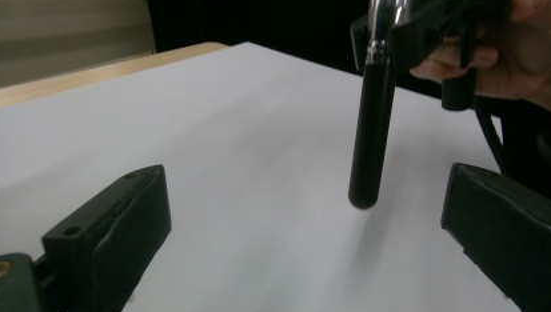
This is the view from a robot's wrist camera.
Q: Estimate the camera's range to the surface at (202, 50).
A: That's 24.2 inches.
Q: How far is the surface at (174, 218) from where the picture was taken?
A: Roughly 8.7 inches.
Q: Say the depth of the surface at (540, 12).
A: Close to 6.6 inches.
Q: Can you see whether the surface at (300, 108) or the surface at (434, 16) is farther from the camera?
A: I'd go with the surface at (300, 108).
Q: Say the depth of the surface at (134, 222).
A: Approximately 2.8 inches.
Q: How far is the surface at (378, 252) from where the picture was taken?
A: Close to 8.7 inches.
